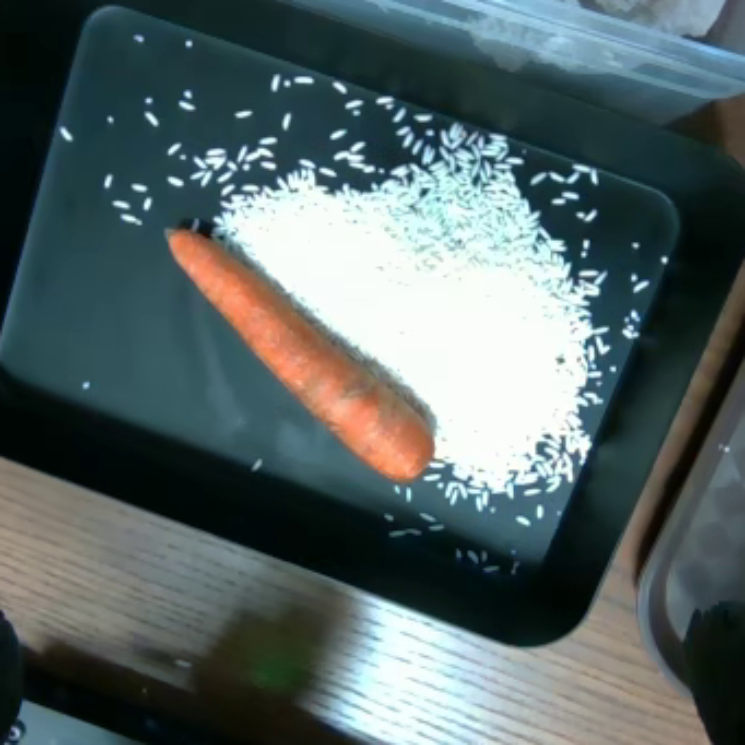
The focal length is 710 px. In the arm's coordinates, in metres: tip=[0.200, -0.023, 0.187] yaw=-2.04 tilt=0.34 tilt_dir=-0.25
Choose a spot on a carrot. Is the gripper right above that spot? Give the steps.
Carrot: at (346, 394)
Where the gripper would land: (379, 425)
Gap right in the picture ~ -0.013 m
Gap up in the picture ~ 0.012 m
Picture right, in the arm's axes = (cos(yaw), sin(yaw)) = (cos(-2.04), sin(-2.04)) = (-0.452, -0.892)
Picture up, in the arm's axes = (-sin(yaw), cos(yaw)) = (0.892, -0.452)
Move = gap right * picture right + gap up * picture up = -0.013 * (-0.452, -0.892) + 0.012 * (0.892, -0.452) = (0.017, 0.006) m
Target = tip + move = (0.200, -0.023) + (0.017, 0.006) = (0.217, -0.017) m
Length of the move = sqrt(0.017**2 + 0.006**2) = 0.018 m
Lined up (within 0.02 m)? 0.018 < 0.02, so yes
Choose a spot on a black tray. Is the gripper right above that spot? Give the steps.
Black tray: at (84, 383)
Where the gripper would land: (379, 425)
Gap right in the picture ~ -0.128 m
Gap up in the picture ~ 0.010 m
Picture right, in the arm's axes = (cos(yaw), sin(yaw)) = (cos(-2.04), sin(-2.04)) = (-0.452, -0.892)
Picture up, in the arm's axes = (-sin(yaw), cos(yaw)) = (0.892, -0.452)
Move = gap right * picture right + gap up * picture up = -0.128 * (-0.452, -0.892) + 0.010 * (0.892, -0.452) = (0.067, 0.110) m
Target = tip + move = (0.200, -0.023) + (0.067, 0.110) = (0.267, 0.087) m
Length of the move = sqrt(0.067**2 + 0.110**2) = 0.129 m
Lined up (within 0.02 m)? 0.129 >= 0.02, so no
